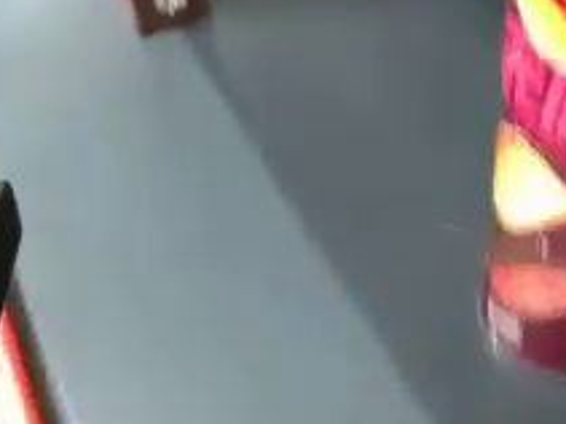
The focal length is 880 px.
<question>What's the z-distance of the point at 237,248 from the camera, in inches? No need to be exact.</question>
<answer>Approx. 16 inches.</answer>
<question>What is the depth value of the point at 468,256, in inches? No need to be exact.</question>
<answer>Approx. 15 inches.</answer>
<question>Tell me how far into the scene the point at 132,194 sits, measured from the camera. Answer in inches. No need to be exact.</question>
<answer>Approx. 17 inches.</answer>
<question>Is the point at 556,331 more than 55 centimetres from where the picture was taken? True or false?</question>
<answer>False.</answer>
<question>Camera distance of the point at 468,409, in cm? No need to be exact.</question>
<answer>Approx. 33 centimetres.</answer>
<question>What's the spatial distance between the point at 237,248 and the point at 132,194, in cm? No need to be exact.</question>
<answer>Approx. 7 centimetres.</answer>
